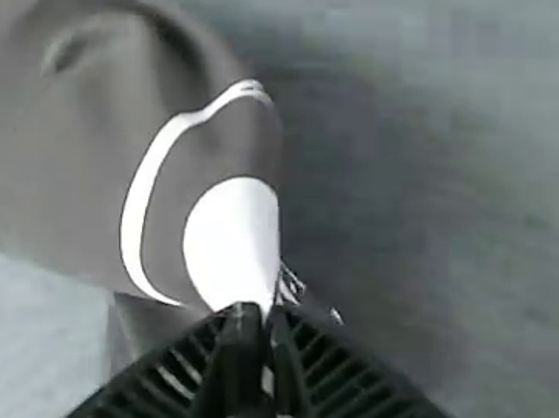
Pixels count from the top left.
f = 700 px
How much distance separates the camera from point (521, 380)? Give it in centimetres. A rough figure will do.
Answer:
26 centimetres
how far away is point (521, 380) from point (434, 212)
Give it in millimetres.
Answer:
69 millimetres
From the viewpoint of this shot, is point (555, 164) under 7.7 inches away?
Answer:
No
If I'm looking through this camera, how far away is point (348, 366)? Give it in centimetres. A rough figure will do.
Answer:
11 centimetres
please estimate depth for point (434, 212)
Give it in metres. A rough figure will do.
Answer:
0.26 metres
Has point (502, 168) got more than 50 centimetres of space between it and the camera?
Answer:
No
